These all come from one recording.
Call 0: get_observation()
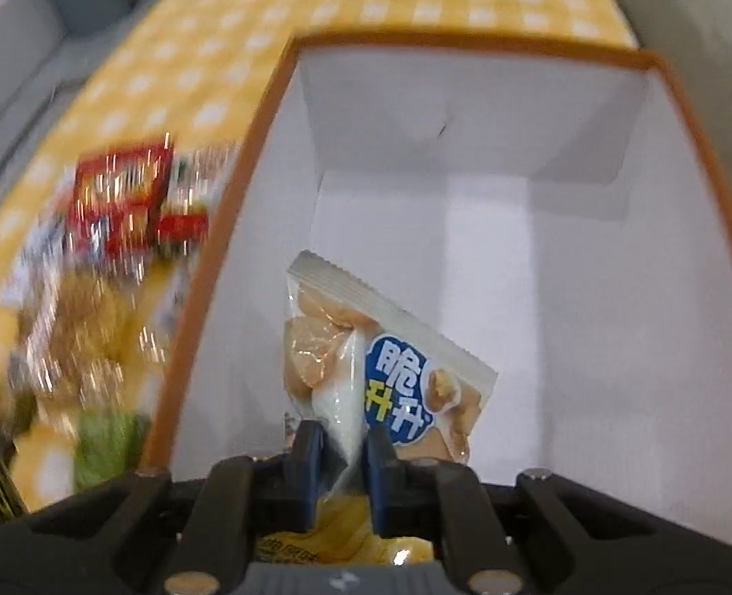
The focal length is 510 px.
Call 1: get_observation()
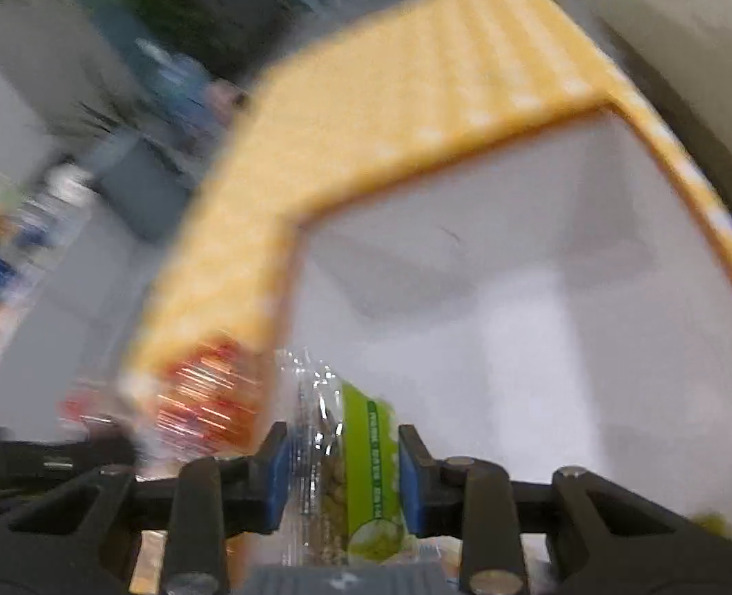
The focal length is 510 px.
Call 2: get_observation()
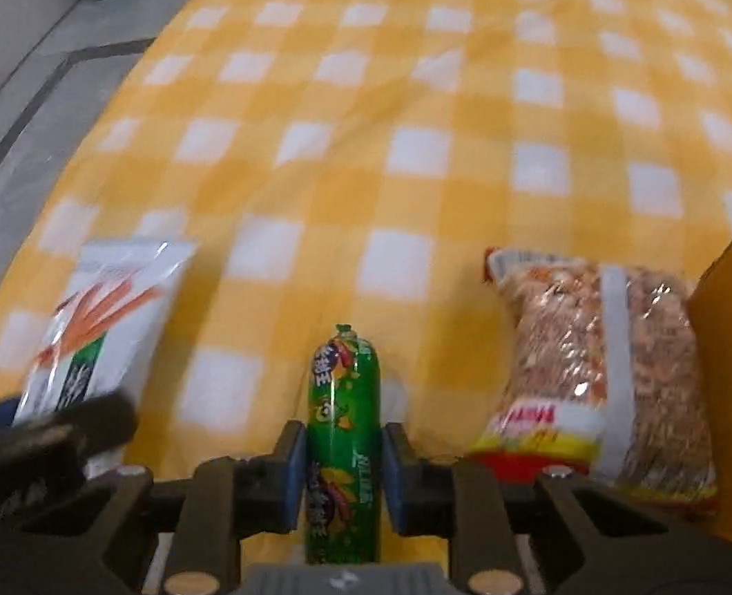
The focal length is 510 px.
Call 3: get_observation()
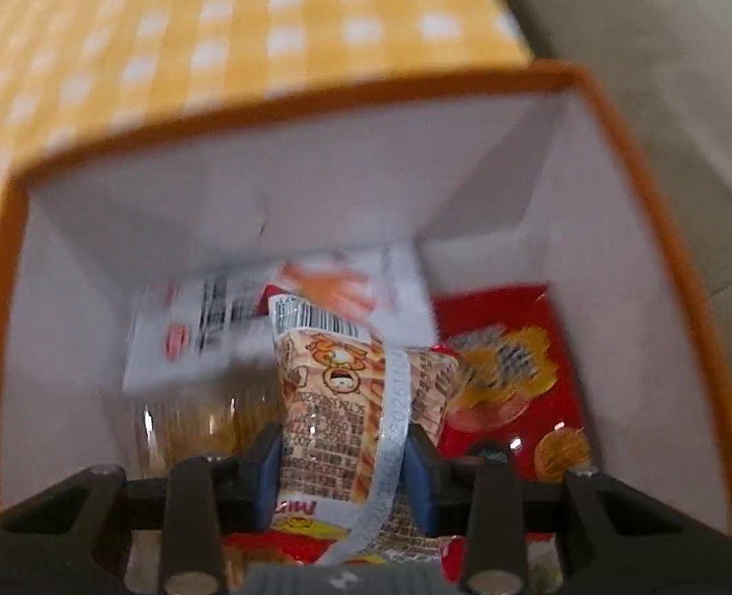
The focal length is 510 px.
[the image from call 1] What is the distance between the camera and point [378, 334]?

About 37.2 centimeters

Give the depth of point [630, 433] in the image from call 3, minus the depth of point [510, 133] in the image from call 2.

-6.2 centimeters

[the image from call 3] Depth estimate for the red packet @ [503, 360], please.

About 20.5 centimeters

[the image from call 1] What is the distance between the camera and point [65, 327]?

About 145.9 centimeters

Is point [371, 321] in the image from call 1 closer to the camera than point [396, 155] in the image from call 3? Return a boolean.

False

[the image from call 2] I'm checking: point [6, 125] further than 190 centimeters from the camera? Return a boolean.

False

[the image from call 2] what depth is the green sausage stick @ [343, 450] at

About 12.6 centimeters

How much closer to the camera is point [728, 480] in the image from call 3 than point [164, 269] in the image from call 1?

155.4 centimeters

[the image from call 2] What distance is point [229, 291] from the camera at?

About 19.5 centimeters

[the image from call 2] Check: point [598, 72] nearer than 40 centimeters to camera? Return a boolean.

True

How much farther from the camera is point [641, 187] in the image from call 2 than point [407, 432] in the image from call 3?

7.8 centimeters

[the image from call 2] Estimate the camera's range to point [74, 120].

About 90.2 centimeters

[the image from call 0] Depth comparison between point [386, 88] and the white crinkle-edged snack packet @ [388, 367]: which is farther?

Point [386, 88]

